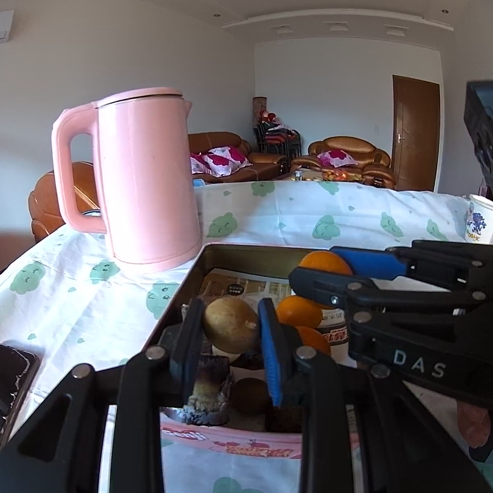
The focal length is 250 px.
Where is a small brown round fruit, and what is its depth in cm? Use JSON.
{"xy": [229, 320], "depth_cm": 10.1}
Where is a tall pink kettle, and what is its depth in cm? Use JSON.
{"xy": [148, 219], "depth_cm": 29.4}
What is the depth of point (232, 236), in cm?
38.9
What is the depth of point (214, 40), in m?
2.95
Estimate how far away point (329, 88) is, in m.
3.46
